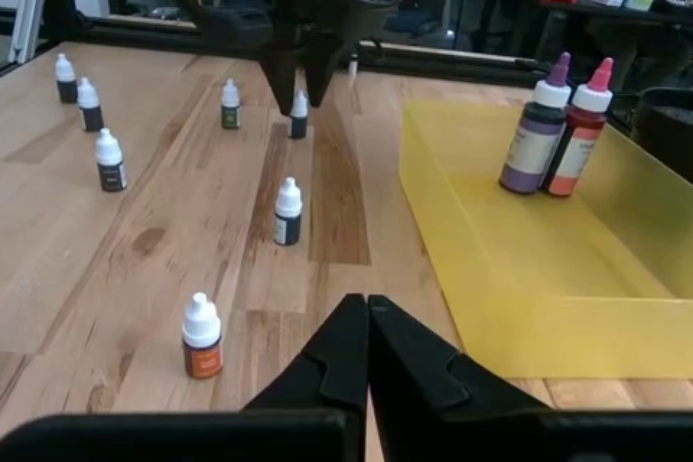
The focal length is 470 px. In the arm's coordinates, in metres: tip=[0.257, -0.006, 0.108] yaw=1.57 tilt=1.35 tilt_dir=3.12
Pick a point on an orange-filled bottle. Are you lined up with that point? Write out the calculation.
Orange-filled bottle: pixel (199, 322)
Going straight down, the gripper lands: below the image
Offset right in the image ≈ -0.060 m
Offset up in the image ≈ 0.082 m
Image right, in the arm's axes = (cos(yaw), sin(yaw)) = (cos(1.57), sin(1.57)) = (0.001, 1.000)
Image up, in the arm's axes = (-sin(yaw), cos(yaw)) = (-1.000, 0.001)
Move = offset right × image right + offset up × image up = -0.060 × (0.001, 1.000) + 0.082 × (-1.000, 0.001) = (-0.082, -0.060) m
Goal = tip + move = (0.257, -0.006) + (-0.082, -0.060) = (0.175, -0.066) m
Length of the move = √((-0.082)² + (-0.060)²) = 0.102 m
Lined up (within 0.02 m)? 0.102 ≥ 0.02, so no
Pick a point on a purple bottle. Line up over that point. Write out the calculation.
Purple bottle: pixel (540, 127)
Going straight down, the gripper lands: below the image
Offset right in the image ≈ 0.186 m
Offset up in the image ≈ 0.302 m
Image right, in the arm's axes = (cos(yaw), sin(yaw)) = (cos(1.57), sin(1.57)) = (0.001, 1.000)
Image up, in the arm's axes = (-sin(yaw), cos(yaw)) = (-1.000, 0.001)
Move = offset right × image right + offset up × image up = 0.186 × (0.001, 1.000) + 0.302 × (-1.000, 0.001) = (-0.302, 0.186) m
Goal = tip + move = (0.257, -0.006) + (-0.302, 0.186) = (-0.045, 0.180) m
Length of the move = √((-0.302)² + 0.186²) = 0.355 m
Already lined up (within 0.02 m)? 0.355 ≥ 0.02, so no
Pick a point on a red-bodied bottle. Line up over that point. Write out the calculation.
Red-bodied bottle: pixel (585, 114)
Going straight down, the gripper lands: below the image
Offset right in the image ≈ 0.221 m
Offset up in the image ≈ 0.304 m
Image right, in the arm's axes = (cos(yaw), sin(yaw)) = (cos(1.57), sin(1.57)) = (0.001, 1.000)
Image up, in the arm's axes = (-sin(yaw), cos(yaw)) = (-1.000, 0.001)
Move = offset right × image right + offset up × image up = 0.221 × (0.001, 1.000) + 0.304 × (-1.000, 0.001) = (-0.304, 0.221) m
Goal = tip + move = (0.257, -0.006) + (-0.304, 0.221) = (-0.047, 0.215) m
Length of the move = √((-0.304)² + 0.221²) = 0.376 m
Already lined up (within 0.02 m)? 0.376 ≥ 0.02, so no
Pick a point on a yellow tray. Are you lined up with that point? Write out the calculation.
Yellow tray: pixel (611, 282)
Going straight down, the gripper lands: below the image
Offset right in the image ≈ 0.214 m
Offset up in the image ≈ 0.180 m
Image right, in the arm's axes = (cos(yaw), sin(yaw)) = (cos(1.57), sin(1.57)) = (0.001, 1.000)
Image up, in the arm's axes = (-sin(yaw), cos(yaw)) = (-1.000, 0.001)
Move = offset right × image right + offset up × image up = 0.214 × (0.001, 1.000) + 0.180 × (-1.000, 0.001) = (-0.180, 0.214) m
Goal = tip + move = (0.257, -0.006) + (-0.180, 0.214) = (0.077, 0.208) m
Length of the move = √((-0.180)² + 0.214²) = 0.280 m
Lined up (within 0.02 m)? 0.280 ≥ 0.02, so no
